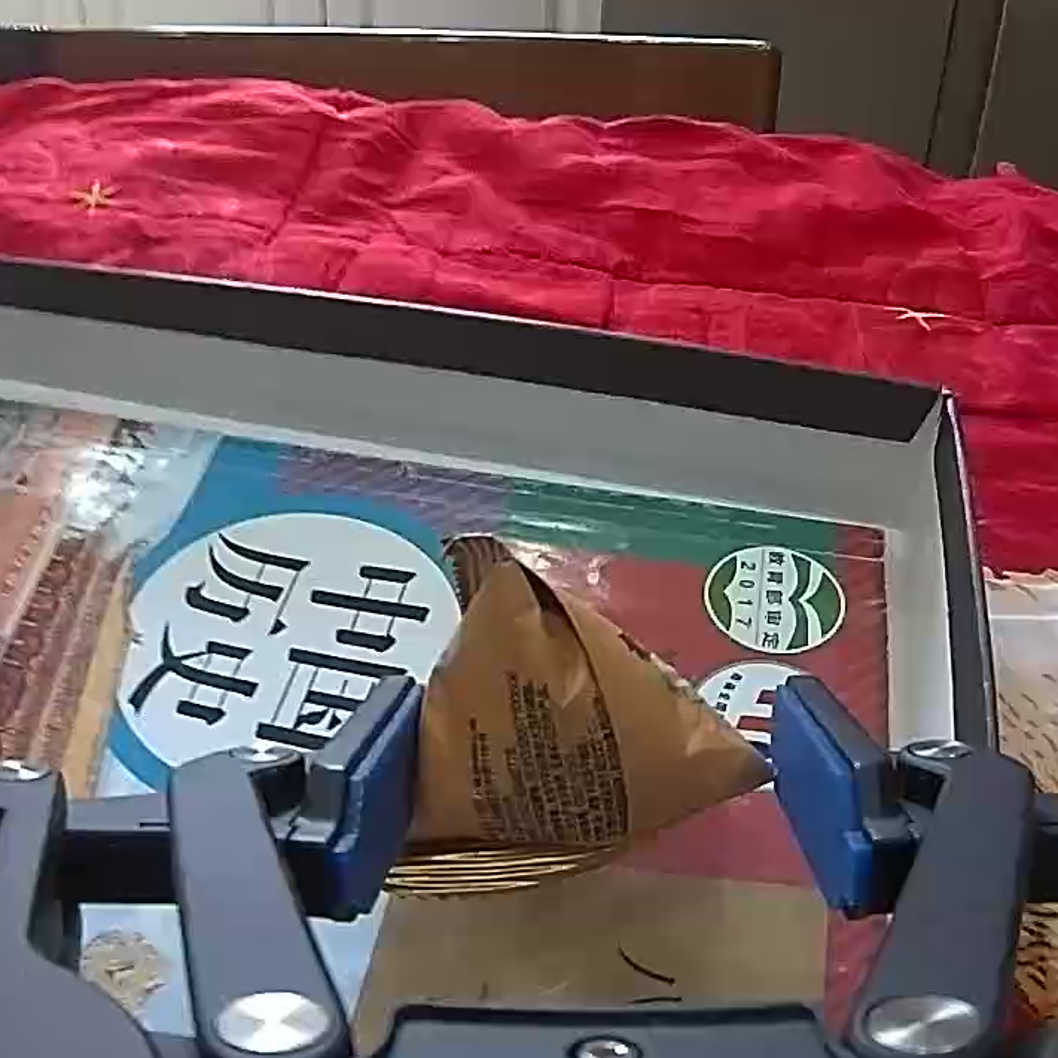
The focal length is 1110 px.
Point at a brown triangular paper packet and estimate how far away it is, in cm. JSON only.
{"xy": [555, 734], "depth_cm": 12.7}
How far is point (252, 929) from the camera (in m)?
0.07
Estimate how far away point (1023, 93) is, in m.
1.15
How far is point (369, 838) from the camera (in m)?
0.10
